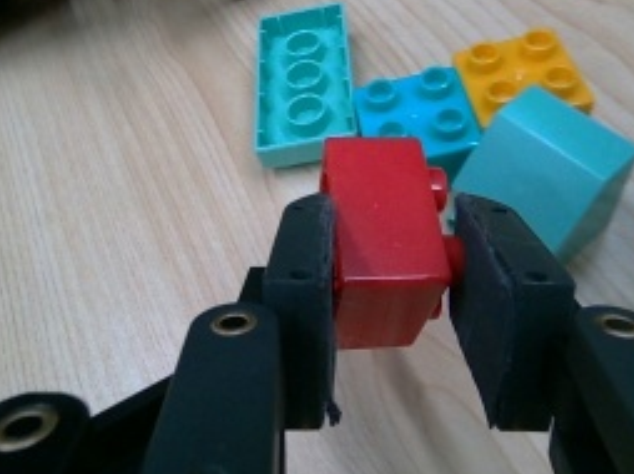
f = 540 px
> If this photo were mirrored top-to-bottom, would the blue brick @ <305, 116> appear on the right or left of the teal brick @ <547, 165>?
left
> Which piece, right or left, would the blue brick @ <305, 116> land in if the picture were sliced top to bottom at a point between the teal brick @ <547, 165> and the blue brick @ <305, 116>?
left
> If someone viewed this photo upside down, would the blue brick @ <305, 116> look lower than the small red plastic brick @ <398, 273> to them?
yes
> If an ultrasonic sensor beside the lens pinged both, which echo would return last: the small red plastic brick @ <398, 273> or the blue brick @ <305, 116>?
the blue brick
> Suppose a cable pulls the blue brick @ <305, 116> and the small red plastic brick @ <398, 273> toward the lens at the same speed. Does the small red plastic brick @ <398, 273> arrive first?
yes
